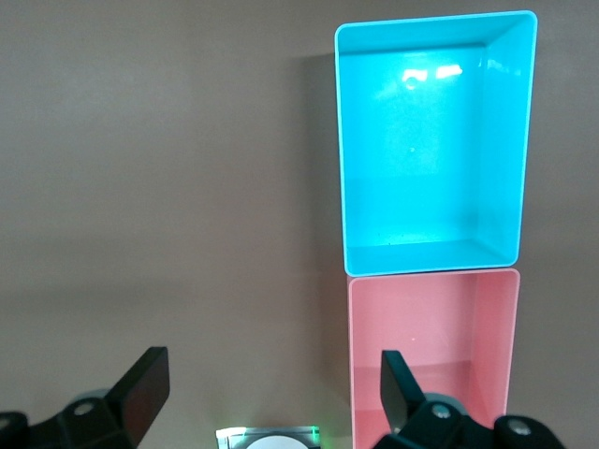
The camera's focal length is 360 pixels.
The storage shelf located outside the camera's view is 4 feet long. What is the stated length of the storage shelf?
The storage shelf is stated to be 4 feet long.

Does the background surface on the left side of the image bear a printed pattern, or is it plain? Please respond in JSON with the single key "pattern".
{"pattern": "plain"}

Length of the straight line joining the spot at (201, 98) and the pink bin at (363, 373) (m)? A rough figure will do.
0.54

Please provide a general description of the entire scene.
Two empty rectangular containers, one bright blue and one pink, stand end to end on a plain greyish-brown surface. Two black gripper fingers extend into view from the bottom edge, one of them overlapping the pink container. Between the fingers, a partly visible object with a shiny edge and a white rounded area appears at the bottom of the image.

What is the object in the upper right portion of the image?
An empty blue bin

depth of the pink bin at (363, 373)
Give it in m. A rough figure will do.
0.66

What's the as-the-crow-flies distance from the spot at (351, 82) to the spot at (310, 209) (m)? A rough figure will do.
0.20

